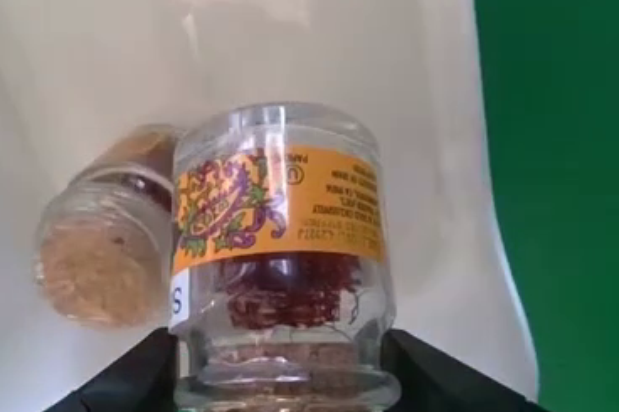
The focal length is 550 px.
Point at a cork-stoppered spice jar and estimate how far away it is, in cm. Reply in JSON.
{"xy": [283, 273], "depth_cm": 8.7}
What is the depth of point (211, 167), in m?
0.099
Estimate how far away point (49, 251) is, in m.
0.128
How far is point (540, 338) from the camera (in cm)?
18.2
